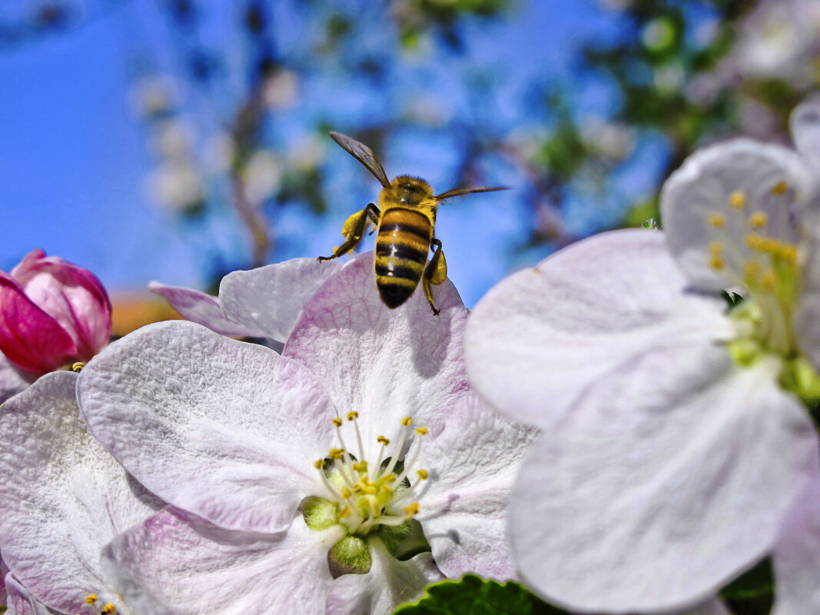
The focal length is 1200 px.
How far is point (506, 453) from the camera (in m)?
0.09
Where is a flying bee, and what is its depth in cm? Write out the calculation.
Position in the image: (400, 230)
Endpoints: (355, 139), (433, 314)
Span in pixels = √((433 − 355)² + (314 − 139)²) = 192 px
True span ≈ 1.7 cm
Depth = focal length × true span / span in pixels = 1200 × 1.7 / 192 = 10.6 cm
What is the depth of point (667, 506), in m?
0.07
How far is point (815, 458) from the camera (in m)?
0.07
